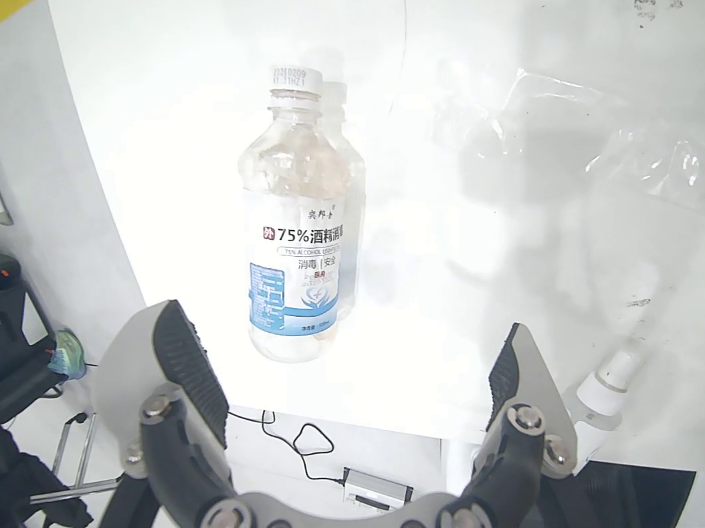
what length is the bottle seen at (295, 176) approx. 179 millimeters
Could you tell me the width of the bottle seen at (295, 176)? approx. 59 millimeters
